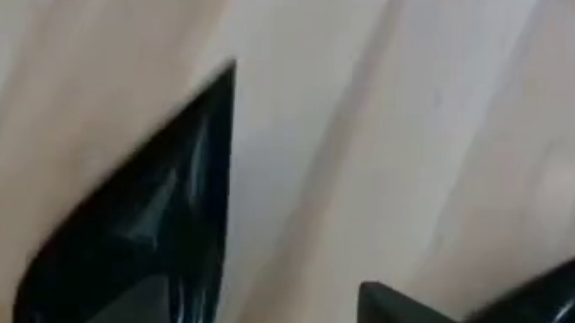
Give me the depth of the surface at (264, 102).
The surface at (264, 102) appears at a camera distance of 6.5 in.
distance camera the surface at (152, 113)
Measured from the camera, the surface at (152, 113) is 6.0 in away.
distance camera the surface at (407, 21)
The depth of the surface at (407, 21) is 7.1 in.
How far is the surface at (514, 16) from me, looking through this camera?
The distance between the lens and the surface at (514, 16) is 7.6 in.
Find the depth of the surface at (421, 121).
The distance from the camera to the surface at (421, 121) is 7.1 in.
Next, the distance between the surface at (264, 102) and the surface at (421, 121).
The real-world distance between the surface at (264, 102) and the surface at (421, 121) is approximately 2.0 in.
